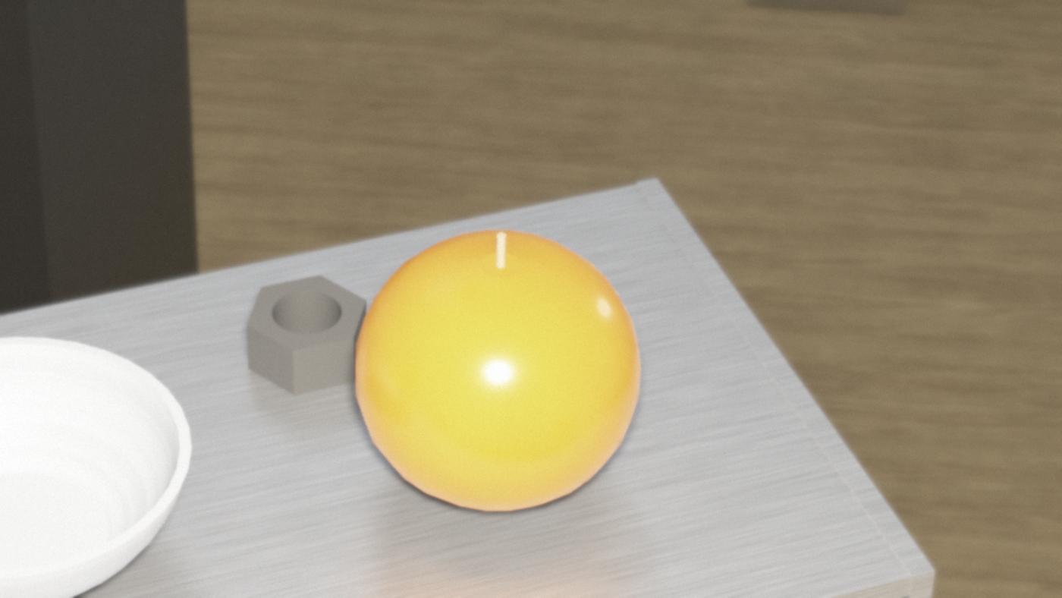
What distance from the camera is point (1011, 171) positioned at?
342.9 centimetres

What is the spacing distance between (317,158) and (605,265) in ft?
8.020

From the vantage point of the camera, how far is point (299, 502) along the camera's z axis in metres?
0.893

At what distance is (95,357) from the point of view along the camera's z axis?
2.919 feet

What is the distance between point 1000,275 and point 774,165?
292mm

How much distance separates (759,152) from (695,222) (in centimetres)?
15.2

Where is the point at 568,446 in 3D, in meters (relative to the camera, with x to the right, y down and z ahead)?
(0.010, 0.040, 0.856)

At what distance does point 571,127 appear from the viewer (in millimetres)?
3473

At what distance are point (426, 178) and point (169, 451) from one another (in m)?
2.525

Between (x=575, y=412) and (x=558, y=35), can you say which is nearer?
(x=575, y=412)

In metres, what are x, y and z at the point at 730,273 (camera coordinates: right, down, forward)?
(0.207, -0.026, 3.271)

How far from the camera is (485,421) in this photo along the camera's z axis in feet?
2.778

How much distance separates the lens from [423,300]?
0.857 metres

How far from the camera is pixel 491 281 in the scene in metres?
0.856

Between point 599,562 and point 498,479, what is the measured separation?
4.2cm

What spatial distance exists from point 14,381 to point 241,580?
91mm

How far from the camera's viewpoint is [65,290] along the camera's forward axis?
6.888ft

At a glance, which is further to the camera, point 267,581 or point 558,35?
point 558,35

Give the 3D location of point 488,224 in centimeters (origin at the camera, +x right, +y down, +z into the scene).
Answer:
(-1.3, -2.4, 100.0)

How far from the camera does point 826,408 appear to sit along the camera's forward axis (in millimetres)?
3103
